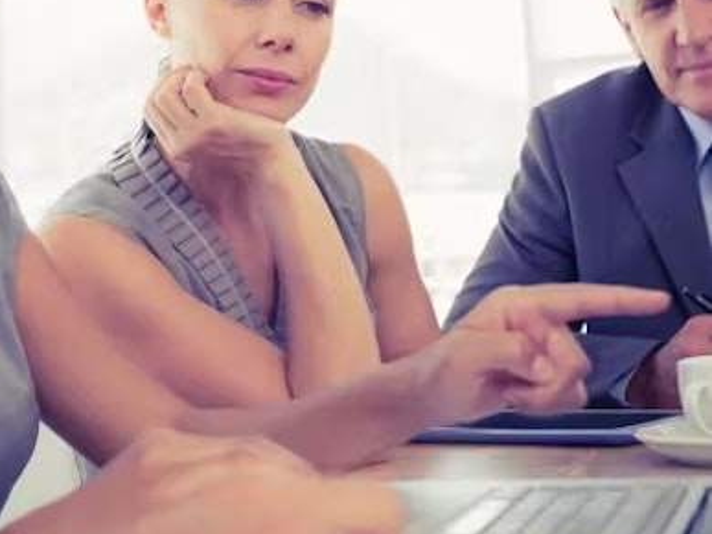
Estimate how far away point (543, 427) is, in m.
1.160
